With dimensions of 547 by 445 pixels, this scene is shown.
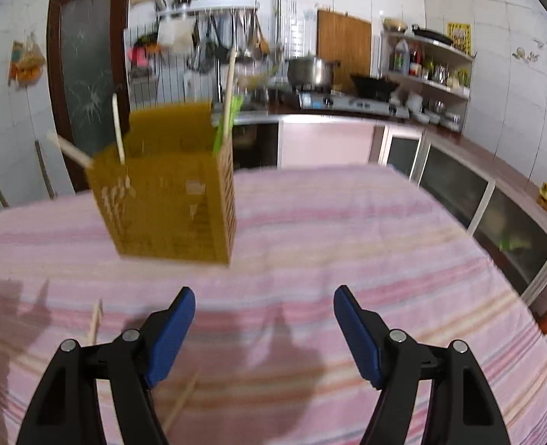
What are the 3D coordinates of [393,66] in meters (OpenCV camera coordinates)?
(0.913, -1.165, 1.313)

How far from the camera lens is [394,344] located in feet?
0.219

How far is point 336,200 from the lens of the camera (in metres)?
0.365

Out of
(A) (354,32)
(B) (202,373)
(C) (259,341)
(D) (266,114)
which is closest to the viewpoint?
(B) (202,373)

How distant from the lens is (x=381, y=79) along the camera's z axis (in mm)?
1051

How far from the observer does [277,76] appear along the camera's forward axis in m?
1.287

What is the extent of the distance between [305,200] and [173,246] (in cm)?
20.6

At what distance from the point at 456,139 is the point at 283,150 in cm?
115.1

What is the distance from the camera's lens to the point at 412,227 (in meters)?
0.314

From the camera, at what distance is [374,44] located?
1.271 metres

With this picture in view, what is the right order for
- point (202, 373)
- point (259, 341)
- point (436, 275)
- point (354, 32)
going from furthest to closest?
point (354, 32), point (436, 275), point (259, 341), point (202, 373)

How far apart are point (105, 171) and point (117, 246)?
0.345 ft

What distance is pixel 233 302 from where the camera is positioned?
0.716 feet

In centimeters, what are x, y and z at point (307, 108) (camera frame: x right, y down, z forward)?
(16.2, -52.7, 99.5)

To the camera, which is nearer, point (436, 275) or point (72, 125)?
point (436, 275)

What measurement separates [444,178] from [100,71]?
2.222 metres

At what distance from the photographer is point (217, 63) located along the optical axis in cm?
108.8

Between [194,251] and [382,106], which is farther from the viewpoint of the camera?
[382,106]

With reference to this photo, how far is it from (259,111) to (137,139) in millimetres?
863

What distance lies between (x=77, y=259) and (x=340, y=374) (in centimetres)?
34.6

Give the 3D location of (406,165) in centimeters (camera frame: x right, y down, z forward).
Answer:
(83.2, -35.3, 127.6)

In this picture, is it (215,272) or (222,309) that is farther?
(215,272)

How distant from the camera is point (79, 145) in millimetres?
1189
